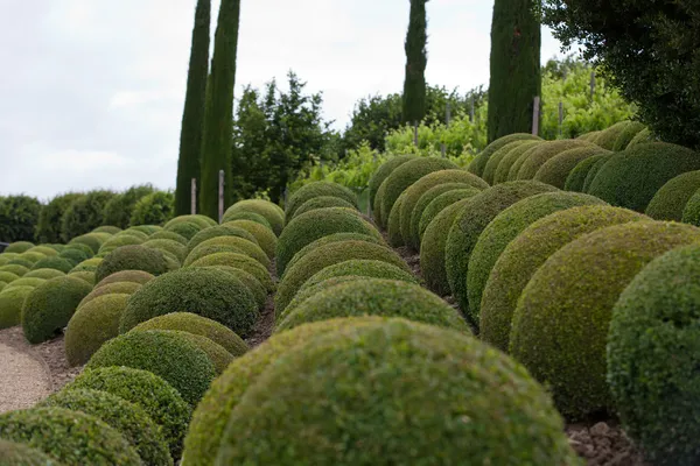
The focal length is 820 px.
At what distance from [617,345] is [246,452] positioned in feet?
6.99

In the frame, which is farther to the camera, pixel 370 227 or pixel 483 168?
pixel 483 168

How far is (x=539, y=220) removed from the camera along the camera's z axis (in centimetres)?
629

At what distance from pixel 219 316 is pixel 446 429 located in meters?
7.74

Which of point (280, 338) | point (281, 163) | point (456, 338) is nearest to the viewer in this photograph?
point (456, 338)

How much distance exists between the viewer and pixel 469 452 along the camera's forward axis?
8.88 feet

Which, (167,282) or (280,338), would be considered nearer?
(280,338)

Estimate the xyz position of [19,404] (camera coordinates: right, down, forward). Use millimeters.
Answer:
(-4603, 2395, 11375)

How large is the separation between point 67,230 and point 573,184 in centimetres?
3200

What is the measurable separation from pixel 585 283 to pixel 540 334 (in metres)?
0.40

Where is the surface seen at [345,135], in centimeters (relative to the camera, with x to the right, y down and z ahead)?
(-21, -499, 4191)

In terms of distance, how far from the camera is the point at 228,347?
28.9ft

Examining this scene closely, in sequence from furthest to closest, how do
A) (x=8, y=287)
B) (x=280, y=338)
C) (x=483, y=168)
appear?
(x=8, y=287), (x=483, y=168), (x=280, y=338)

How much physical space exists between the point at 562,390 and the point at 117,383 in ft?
10.9

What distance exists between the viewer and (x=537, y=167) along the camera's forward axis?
42.3ft

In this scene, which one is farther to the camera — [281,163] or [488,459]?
[281,163]

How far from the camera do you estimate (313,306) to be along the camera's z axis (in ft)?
15.2

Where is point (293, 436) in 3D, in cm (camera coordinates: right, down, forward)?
(-19, 70, 281)

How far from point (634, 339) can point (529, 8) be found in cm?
1437

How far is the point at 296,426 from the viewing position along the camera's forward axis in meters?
2.82

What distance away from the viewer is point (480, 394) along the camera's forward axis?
9.36 ft

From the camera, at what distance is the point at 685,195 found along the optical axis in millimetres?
8508

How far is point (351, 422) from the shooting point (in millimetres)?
2771
